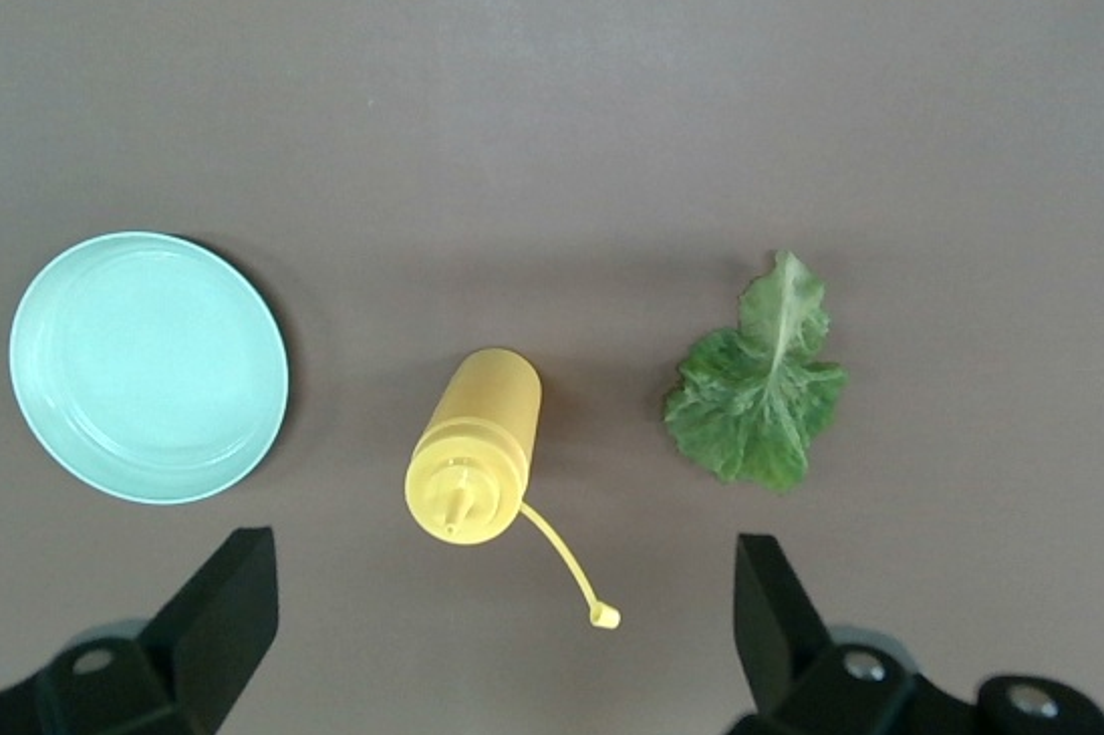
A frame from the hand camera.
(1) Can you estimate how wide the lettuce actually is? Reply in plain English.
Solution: Looks like 0.14 m.
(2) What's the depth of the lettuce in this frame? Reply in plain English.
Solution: Somewhere near 0.54 m.
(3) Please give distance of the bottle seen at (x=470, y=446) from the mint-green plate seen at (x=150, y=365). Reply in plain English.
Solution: Roughly 0.30 m.
